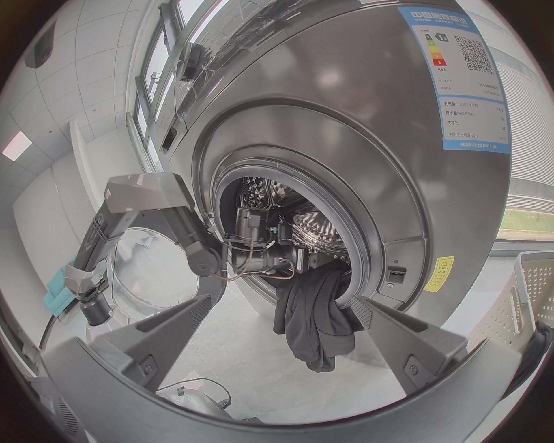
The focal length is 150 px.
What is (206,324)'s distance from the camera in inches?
25.73

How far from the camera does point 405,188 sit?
0.10 metres

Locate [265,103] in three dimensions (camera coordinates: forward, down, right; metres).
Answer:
(0.122, -0.116, -0.011)

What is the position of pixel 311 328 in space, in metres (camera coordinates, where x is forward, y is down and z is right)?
(0.256, 0.213, 0.069)

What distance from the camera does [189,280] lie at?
0.36 meters

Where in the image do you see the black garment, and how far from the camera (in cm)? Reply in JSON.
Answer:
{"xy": [311, 324], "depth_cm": 25.6}

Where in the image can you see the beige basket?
[536,287]

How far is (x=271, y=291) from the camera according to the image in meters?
0.37

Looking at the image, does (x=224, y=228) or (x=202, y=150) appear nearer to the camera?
(x=202, y=150)

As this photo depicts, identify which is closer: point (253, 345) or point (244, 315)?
point (253, 345)

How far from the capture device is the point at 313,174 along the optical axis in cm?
14.7

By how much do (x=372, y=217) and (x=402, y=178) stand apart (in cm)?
4.8

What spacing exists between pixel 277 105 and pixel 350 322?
0.34 m

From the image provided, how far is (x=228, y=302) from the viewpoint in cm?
76.5

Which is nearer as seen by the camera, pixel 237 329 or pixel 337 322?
pixel 337 322

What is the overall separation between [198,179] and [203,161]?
0.203 feet

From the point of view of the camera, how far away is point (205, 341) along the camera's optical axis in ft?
1.85

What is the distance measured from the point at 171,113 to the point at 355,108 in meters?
0.30

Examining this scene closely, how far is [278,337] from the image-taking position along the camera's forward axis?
517mm
